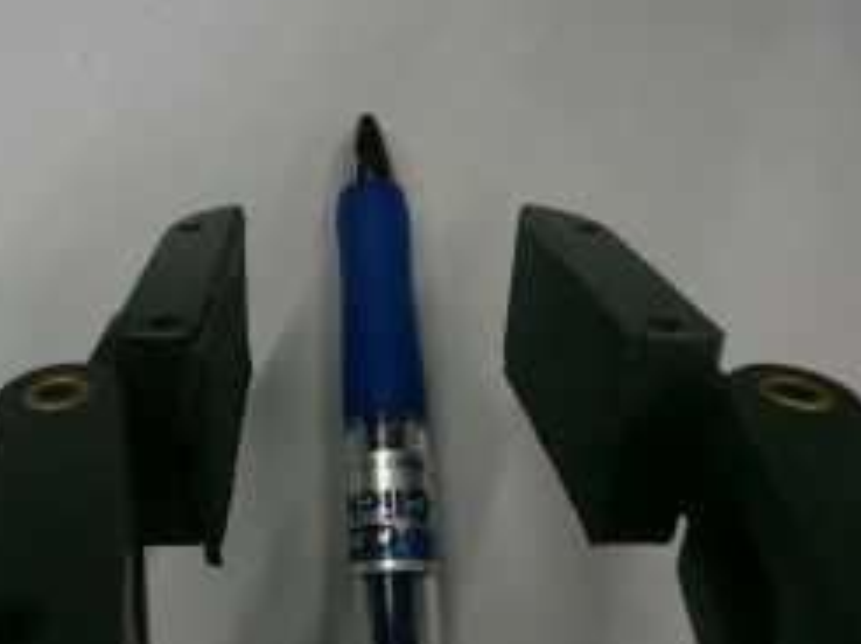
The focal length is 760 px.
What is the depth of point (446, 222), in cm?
12.8
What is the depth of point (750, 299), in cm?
12.4
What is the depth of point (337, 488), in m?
0.107
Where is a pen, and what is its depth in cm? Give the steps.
Location: (390, 470)
Edge pixels: (344, 422), (425, 418)
Size in pixels = √((425 − 344)² + (422 − 418)²) = 81 px
Physical size ≈ 1.1 cm
Depth = focal length × physical size / size in pixels = 760 × 1.1 / 81 = 10.3 cm
